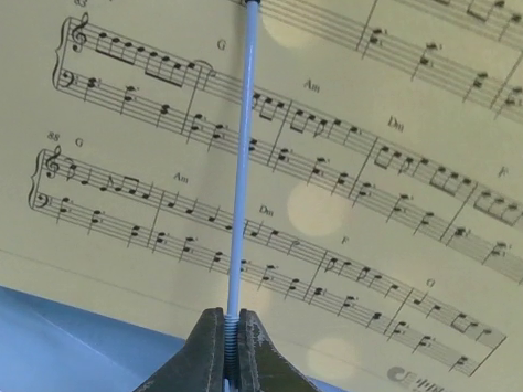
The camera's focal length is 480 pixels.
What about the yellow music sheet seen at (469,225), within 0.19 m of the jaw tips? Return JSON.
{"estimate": true}
